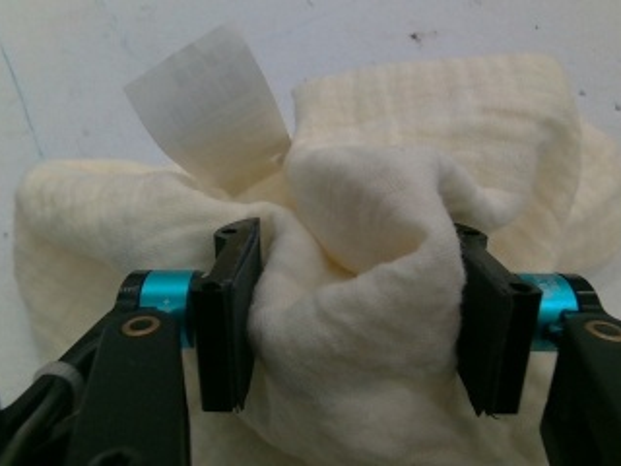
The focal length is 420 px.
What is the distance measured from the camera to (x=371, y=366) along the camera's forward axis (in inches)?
3.20

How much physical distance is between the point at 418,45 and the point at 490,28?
3.6cm

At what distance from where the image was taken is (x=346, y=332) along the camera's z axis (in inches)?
3.11

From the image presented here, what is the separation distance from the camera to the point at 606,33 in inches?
7.53

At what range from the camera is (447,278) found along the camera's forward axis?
78mm

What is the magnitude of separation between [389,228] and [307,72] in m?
0.122

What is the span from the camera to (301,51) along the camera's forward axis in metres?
0.196

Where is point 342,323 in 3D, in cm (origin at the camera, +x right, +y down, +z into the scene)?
(0.6, 1.7, 7.9)

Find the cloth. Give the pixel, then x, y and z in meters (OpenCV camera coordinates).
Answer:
[359,212], at (0.011, -0.005, 0.095)

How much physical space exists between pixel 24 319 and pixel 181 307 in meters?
0.088

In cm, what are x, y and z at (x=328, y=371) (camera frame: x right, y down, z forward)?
(0.3, 2.7, 8.1)

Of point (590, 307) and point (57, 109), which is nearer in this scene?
point (590, 307)

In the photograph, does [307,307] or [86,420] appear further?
[307,307]

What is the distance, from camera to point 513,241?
107 millimetres

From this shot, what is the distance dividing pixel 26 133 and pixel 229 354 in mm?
166

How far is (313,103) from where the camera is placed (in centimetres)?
12.4

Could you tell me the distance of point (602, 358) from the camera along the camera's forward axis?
61mm

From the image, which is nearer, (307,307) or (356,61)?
(307,307)
